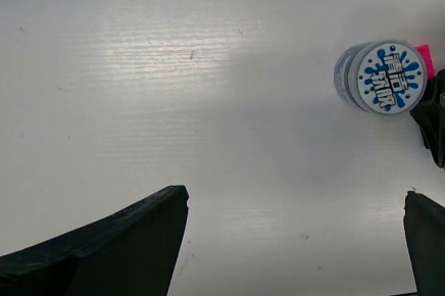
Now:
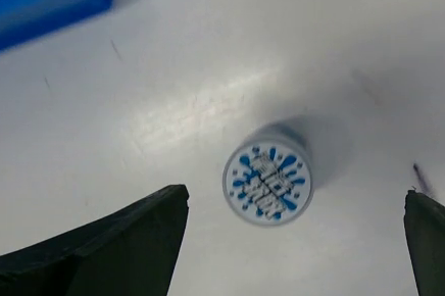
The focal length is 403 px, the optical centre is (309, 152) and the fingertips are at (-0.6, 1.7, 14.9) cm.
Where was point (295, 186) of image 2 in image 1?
[409, 88]
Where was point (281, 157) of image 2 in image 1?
[408, 61]
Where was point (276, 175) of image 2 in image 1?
[399, 74]
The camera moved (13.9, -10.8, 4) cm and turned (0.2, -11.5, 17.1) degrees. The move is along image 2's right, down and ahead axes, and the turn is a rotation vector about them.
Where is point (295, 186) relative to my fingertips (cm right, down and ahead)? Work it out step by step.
Match in image 1: (409, 88)
Lens distortion: small
Without the rotation = (409, 88) rotated by (-0.2, 11.5, -17.1) degrees = (474, 44)
Disparity in x = 474 - 295 = 179 px
Pixels from centre = 474 - 309 = 165 px
Depth = (focal length × move right - pixels from centre × move ahead) / disparity = (403 × 13.9 - 165 × 4) / 179 = (5601.7 - 660) / 179 = 4941.7 / 179 = 27.6 cm
Right of the camera = (x - centre x) × depth / focal length = (295 - 309) × 27.6 / 403 = -1.0 cm
Down from the camera = (y - centre y) × depth / focal length = (186 - 152) × 27.6 / 403 = 2.3 cm
Offset = (right, down, depth) - fingertips = (-1.0, 2.3, 27.6) - (-0.6, 1.7, 14.9) = (-0.4, 0.6, 12.7) cm
Between the fingers? no
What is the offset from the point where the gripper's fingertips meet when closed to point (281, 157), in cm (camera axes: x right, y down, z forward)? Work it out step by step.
Match in image 1: (408, 61)
Lens distortion: small
Without the rotation = (408, 61) rotated by (-0.2, 11.5, -17.1) degrees = (464, 17)
Disparity in x = 464 - 281 = 183 px
Pixels from centre = 464 - 309 = 155 px
Depth = (focal length × move right - pixels from centre × move ahead) / disparity = (403 × 13.9 - 155 × 4) / 183 = (5601.7 - 620) / 183 = 4981.7 / 183 = 27.2 cm
Right of the camera = (x - centre x) × depth / focal length = (281 - 309) × 27.2 / 403 = -1.9 cm
Down from the camera = (y - centre y) × depth / focal length = (157 - 152) × 27.2 / 403 = 0.3 cm
Offset = (right, down, depth) - fingertips = (-1.9, 0.3, 27.2) - (-0.6, 1.7, 14.9) = (-1.3, -1.4, 12.3) cm
Between the fingers? no
